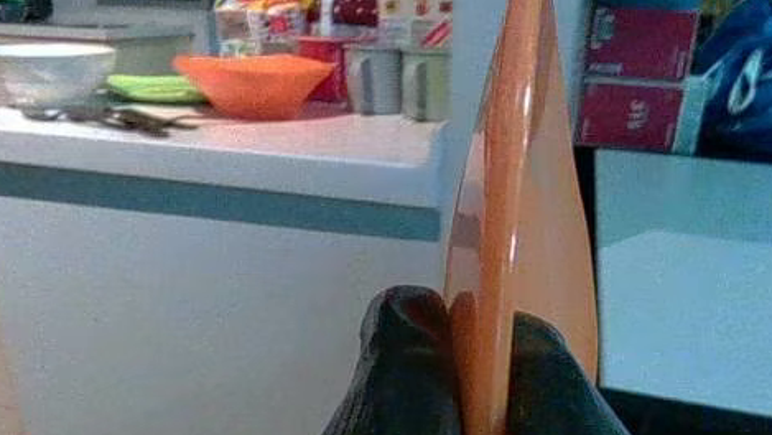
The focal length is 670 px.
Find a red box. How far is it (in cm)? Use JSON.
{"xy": [636, 42], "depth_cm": 98.7}
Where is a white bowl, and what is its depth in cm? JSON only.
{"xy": [35, 74], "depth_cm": 75.6}
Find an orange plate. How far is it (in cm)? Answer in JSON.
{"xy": [247, 88], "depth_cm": 73.6}
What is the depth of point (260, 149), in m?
0.608
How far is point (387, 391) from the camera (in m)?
0.067
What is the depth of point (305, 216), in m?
0.616
